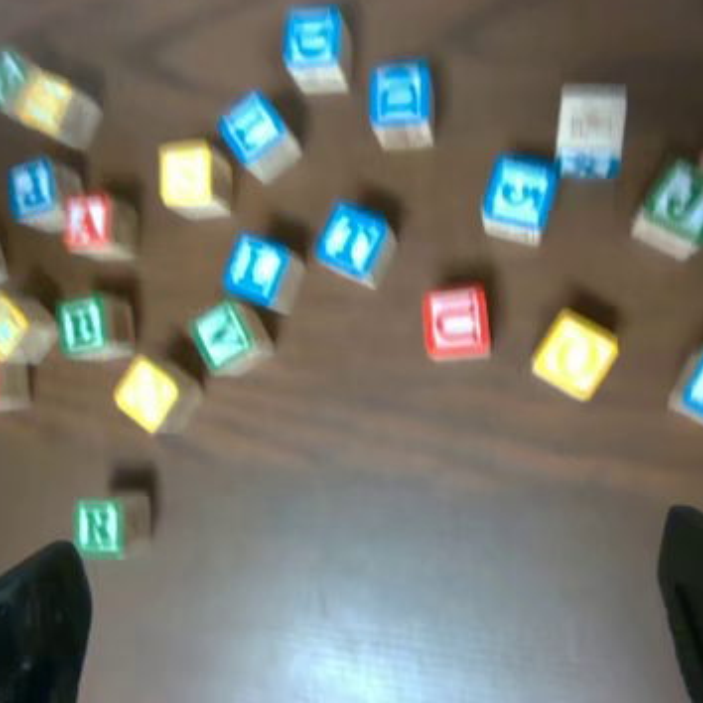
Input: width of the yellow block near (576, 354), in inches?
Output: 1.2in.
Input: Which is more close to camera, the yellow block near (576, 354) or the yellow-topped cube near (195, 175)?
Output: The yellow block.
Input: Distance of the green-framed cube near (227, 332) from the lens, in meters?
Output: 0.346m.
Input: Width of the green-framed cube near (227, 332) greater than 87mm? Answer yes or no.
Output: No.
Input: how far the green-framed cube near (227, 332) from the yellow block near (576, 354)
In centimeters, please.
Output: 17.8cm.
